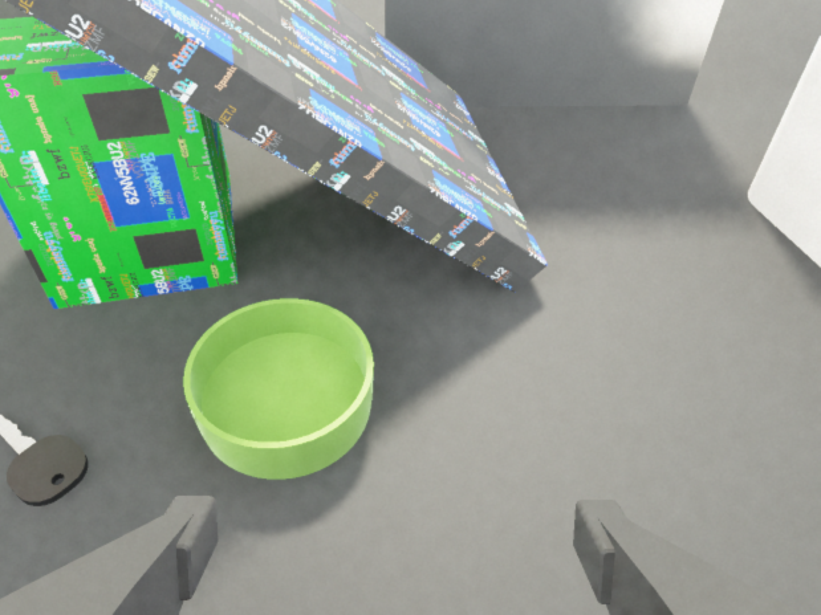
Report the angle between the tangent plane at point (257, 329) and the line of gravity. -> 4 degrees
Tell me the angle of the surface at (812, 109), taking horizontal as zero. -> 90 degrees
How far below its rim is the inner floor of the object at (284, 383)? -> 1.5cm
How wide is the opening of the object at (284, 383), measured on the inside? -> 5.6cm
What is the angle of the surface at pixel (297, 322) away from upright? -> 3 degrees
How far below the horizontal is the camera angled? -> 47 degrees
